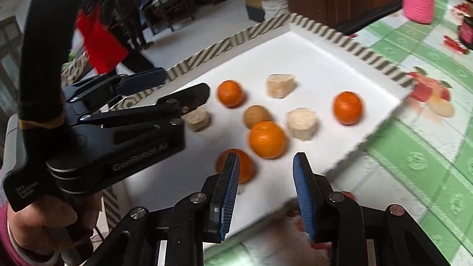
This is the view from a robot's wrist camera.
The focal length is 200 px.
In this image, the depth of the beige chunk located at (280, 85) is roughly 22.3 cm.
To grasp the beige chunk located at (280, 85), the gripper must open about 3.3 cm.
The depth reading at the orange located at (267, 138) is 16.7 cm.
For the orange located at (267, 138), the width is 3.3 cm.
